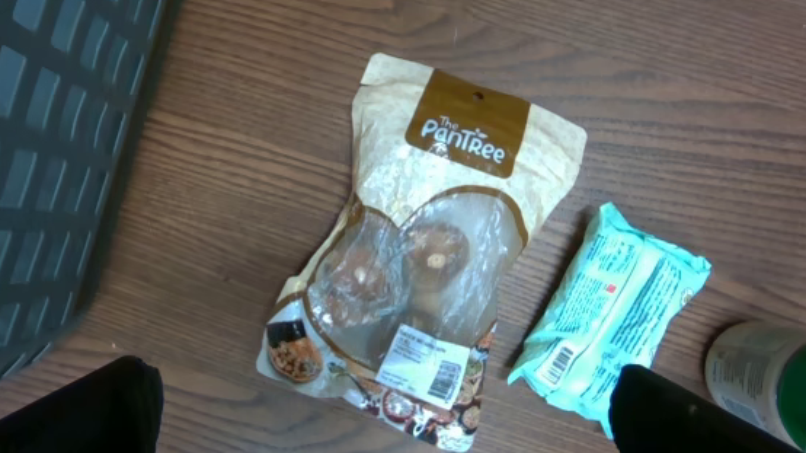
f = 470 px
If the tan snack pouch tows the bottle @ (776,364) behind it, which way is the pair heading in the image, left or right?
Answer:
left
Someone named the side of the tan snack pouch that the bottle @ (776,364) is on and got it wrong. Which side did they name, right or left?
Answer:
left
